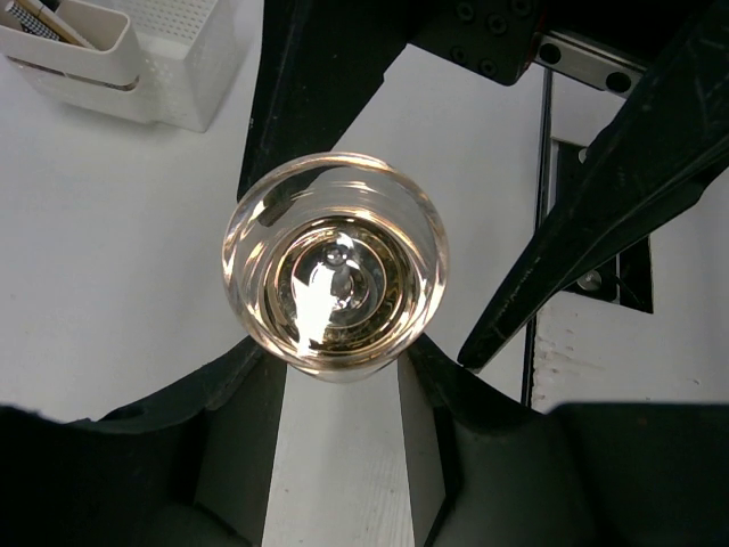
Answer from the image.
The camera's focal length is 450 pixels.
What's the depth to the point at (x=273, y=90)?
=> I'd estimate 4.1 in.
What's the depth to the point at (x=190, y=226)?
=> I'd estimate 17.6 in.
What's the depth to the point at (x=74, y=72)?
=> I'd estimate 15.0 in.
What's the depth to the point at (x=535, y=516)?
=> I'd estimate 1.6 in.
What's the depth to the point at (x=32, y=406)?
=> I'd estimate 14.4 in.
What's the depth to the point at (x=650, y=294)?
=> I'd estimate 18.8 in.
